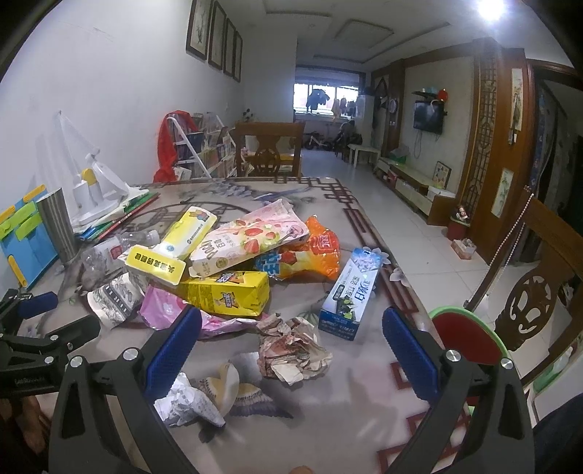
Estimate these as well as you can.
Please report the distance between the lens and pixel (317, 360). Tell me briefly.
Looking through the camera, pixel (317, 360) is about 19 cm away.
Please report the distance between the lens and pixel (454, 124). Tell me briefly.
Looking through the camera, pixel (454, 124) is about 194 cm away.
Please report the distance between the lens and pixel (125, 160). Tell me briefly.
Looking through the camera, pixel (125, 160) is about 74 cm away.
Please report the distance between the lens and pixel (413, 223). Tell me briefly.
Looking through the camera, pixel (413, 223) is about 227 cm away.
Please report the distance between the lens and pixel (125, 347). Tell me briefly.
Looking through the camera, pixel (125, 347) is about 21 cm away.
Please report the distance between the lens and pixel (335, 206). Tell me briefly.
Looking through the camera, pixel (335, 206) is about 58 cm away.
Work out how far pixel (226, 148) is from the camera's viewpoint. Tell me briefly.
The distance from the camera to pixel (226, 148) is 171 cm.
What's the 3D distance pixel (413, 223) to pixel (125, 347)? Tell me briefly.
The direct distance between pixel (413, 223) and pixel (125, 347) works out to 263 cm.
